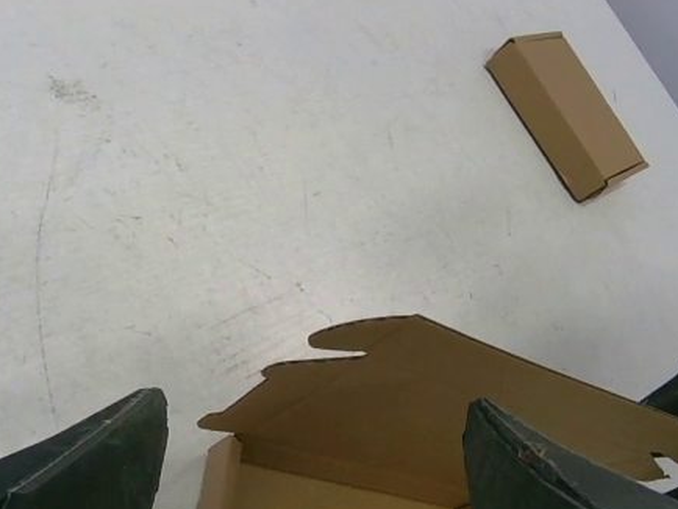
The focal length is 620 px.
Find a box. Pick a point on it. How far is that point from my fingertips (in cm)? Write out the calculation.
Where the fingertips would meet: at (312, 408), depth ≈ 14.9 cm
Box: at (539, 72), depth ≈ 44.8 cm
Ahead = object depth - fingertip depth = 44.8 - 14.9 = 29.9 cm
Right of the fingertips ≈ 15.7 cm
Down from the fingertips ≈ -21.2 cm
Total distance = √(ahead² + right² + down²) = √(29.9² + 15.7² + (-21.2)²) = 39.9 cm
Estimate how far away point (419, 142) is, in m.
0.39
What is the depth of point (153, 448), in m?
0.14
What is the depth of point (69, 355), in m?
0.23
